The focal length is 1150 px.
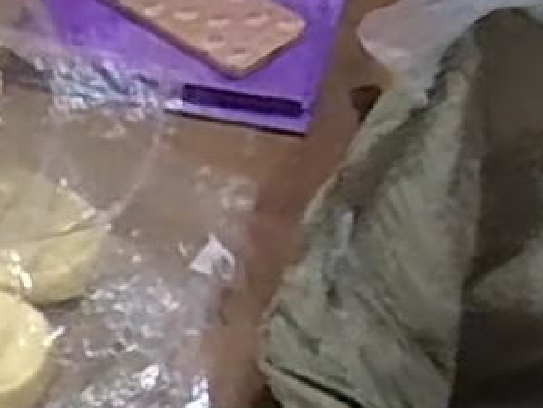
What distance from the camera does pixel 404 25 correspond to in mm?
576

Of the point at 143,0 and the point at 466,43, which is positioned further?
the point at 143,0

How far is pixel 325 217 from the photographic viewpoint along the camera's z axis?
61.0cm

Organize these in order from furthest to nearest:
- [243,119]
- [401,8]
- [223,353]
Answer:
[243,119] > [223,353] > [401,8]

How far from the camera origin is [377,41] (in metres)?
0.59

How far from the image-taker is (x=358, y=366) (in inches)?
23.70

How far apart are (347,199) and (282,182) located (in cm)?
13.9

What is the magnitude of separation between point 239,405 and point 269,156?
0.625 feet

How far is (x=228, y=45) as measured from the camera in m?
0.78

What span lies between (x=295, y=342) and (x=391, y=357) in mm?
54

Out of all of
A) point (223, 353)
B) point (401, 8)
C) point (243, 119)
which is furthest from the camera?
point (243, 119)

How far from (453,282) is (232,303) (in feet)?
0.41

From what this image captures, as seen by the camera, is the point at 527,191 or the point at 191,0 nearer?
the point at 527,191

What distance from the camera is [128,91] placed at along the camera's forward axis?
1.991ft

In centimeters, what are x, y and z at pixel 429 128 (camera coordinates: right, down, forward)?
(8.1, -3.9, 60.6)

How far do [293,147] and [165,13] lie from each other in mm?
139

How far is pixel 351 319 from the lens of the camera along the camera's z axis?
0.61 m

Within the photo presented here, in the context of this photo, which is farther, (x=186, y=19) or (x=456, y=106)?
(x=186, y=19)

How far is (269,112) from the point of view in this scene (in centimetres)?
77.1

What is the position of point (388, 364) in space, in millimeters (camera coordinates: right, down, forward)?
(61, 85, 614)

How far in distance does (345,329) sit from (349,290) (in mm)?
28

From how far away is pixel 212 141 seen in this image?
76.7 centimetres

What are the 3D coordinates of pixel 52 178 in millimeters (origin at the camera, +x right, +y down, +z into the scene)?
(-132, -15, 685)
